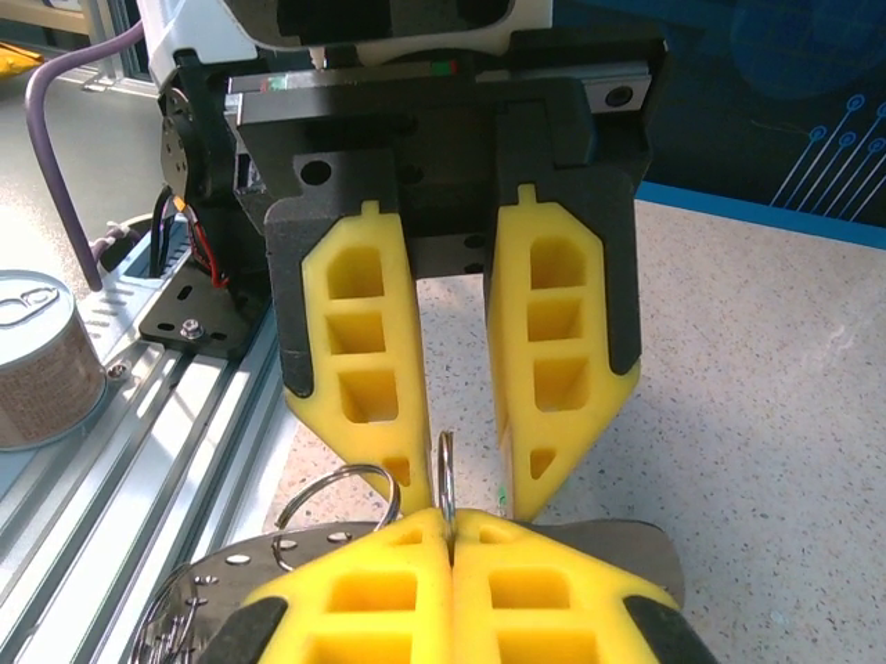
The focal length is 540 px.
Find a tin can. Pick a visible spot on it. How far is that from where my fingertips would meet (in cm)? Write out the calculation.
Where the fingertips would meet: pixel (453, 538), depth ≈ 9.3 cm
Tin can: pixel (43, 367), depth ≈ 26.1 cm
Ahead = object depth − fingertip depth = 26.1 − 9.3 = 16.8 cm
Right of the fingertips ≈ -19.7 cm
Down from the fingertips ≈ -2.0 cm
Distance = √(ahead² + right² + down²) = √(16.8² + (-19.7)² + (-2.0)²) = 26.0 cm
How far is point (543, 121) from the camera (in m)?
0.109
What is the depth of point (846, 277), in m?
0.574
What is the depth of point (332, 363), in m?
0.104
